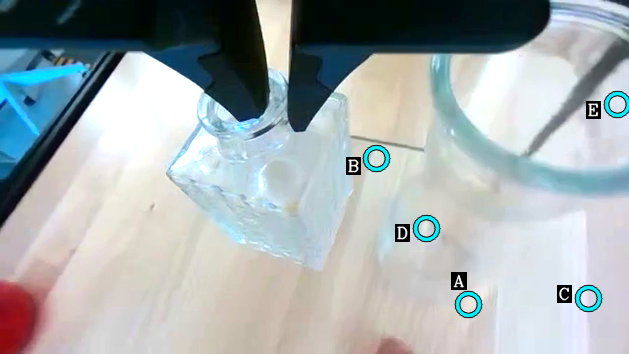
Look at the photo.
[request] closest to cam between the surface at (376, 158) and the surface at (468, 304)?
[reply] surface at (468, 304)
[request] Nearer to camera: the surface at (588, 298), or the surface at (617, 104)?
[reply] surface at (588, 298)
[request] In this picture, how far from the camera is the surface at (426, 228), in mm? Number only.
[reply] 229
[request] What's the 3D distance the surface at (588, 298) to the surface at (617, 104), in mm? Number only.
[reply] 158
